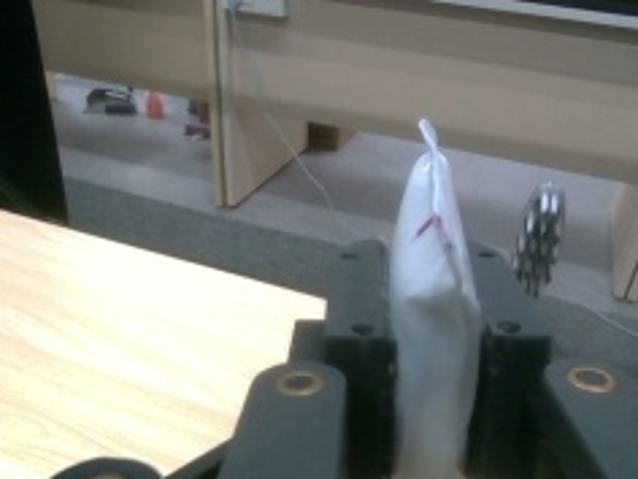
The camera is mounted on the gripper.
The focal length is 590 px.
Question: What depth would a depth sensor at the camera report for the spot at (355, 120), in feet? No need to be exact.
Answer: 5 feet

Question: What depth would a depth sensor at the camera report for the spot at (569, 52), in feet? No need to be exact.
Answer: 4 feet

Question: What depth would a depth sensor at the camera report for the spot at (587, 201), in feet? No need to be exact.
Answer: 7 feet

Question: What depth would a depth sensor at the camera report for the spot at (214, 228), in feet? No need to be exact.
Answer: 6 feet

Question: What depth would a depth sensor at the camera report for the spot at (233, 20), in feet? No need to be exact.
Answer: 5 feet

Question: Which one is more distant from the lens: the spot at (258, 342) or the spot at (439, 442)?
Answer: The spot at (258, 342)

